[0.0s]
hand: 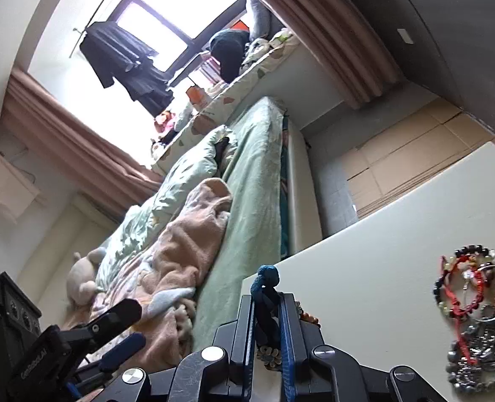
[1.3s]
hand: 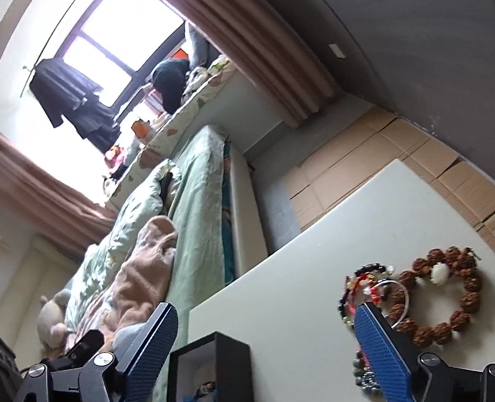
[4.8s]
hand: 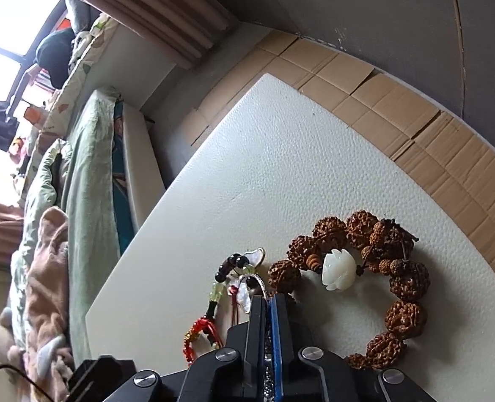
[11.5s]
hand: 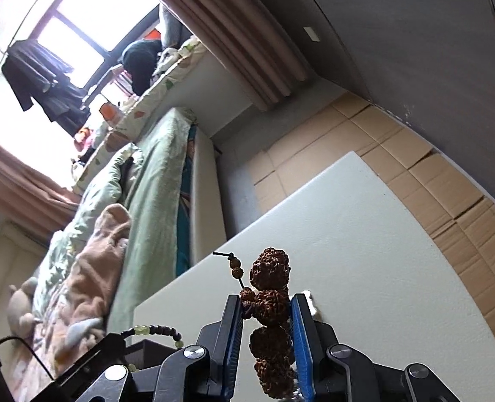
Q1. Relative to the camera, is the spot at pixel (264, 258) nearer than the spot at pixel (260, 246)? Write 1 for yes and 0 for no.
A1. 1

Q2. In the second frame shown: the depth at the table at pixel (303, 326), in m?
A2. 0.26 meters

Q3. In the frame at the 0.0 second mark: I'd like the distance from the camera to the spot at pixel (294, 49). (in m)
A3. 1.40 meters

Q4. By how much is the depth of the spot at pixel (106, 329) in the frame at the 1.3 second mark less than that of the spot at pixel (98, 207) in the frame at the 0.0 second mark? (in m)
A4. 1.74 meters

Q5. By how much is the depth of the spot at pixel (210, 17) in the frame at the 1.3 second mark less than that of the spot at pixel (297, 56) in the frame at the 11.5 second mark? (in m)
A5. 0.21 meters

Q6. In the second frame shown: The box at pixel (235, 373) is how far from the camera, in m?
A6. 0.25 meters

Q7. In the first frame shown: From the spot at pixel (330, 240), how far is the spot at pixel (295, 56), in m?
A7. 1.46 meters

